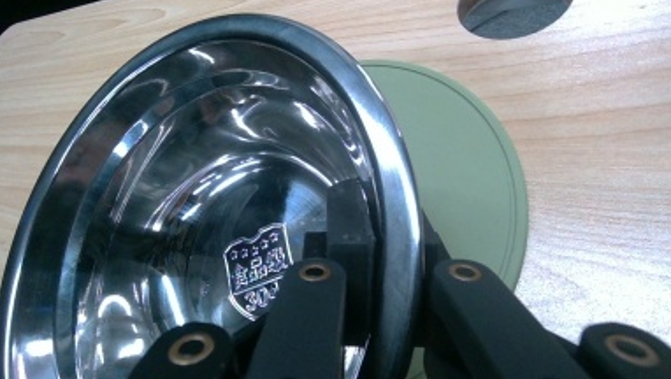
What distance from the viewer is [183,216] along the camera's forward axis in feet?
0.598

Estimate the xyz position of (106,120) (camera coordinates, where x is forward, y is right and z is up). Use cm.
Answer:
(16.6, -10.1, 3.0)

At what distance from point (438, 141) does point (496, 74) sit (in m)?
0.041

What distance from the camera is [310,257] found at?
0.085 m

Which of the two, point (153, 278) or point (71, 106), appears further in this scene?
point (71, 106)

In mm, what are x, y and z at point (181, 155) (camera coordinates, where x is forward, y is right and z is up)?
(179, -72, 16)

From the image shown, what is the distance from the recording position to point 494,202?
139 mm

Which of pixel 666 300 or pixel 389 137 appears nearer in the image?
pixel 389 137

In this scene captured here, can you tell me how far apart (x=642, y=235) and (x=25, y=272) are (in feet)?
0.743

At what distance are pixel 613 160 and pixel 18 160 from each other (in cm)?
38.9

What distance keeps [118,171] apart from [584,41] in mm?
209

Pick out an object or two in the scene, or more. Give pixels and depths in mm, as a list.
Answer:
- grey round plug (513, 6): 191 mm
- bowl (199, 234): 180 mm
- green round mat (461, 179): 147 mm

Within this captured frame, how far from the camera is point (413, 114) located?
6.61 inches

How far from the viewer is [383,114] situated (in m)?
0.089

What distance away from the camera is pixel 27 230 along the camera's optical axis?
15.9 centimetres

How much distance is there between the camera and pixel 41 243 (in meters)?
0.161

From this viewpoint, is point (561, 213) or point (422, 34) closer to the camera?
point (561, 213)

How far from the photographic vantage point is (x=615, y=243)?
0.122 metres
